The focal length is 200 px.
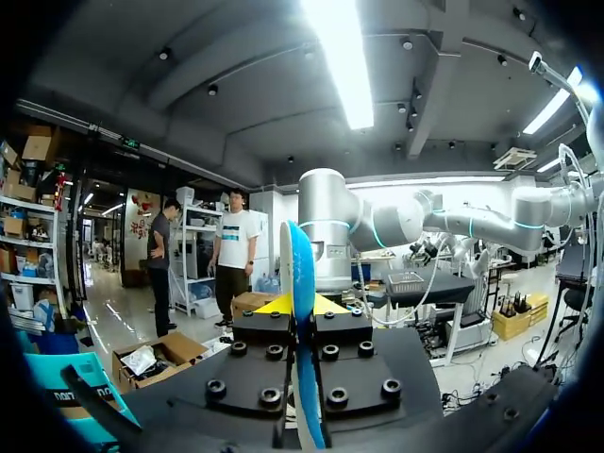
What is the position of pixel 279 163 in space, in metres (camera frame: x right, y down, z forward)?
(-0.654, -1.567, 5.253)

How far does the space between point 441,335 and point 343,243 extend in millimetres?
1988

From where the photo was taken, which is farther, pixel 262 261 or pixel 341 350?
pixel 262 261

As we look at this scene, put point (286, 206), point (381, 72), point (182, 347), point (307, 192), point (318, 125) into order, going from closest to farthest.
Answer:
point (307, 192), point (182, 347), point (381, 72), point (318, 125), point (286, 206)

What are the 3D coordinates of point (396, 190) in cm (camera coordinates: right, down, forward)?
(239.4, -80.3, 471.3)

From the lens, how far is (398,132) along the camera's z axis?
141.75 inches

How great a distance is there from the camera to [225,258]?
210.7cm

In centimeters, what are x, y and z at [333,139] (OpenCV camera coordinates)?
(64.6, -178.6, 405.3)

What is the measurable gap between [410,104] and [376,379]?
150.03 inches

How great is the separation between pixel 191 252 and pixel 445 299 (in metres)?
3.250

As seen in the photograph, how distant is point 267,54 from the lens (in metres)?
1.797

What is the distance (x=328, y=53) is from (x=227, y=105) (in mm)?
2302

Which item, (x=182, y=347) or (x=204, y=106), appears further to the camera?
(x=204, y=106)

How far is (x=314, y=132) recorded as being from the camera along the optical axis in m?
3.807

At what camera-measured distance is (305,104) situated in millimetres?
2937

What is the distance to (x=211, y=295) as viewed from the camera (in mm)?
2981

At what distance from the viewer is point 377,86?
2.395 m

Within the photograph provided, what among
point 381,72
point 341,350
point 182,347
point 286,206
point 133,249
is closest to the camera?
point 341,350

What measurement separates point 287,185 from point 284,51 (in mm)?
3583

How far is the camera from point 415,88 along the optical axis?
222.0 cm

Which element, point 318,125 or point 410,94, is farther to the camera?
point 318,125

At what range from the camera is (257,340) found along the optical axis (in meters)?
0.074

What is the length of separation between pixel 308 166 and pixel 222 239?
344.5 cm
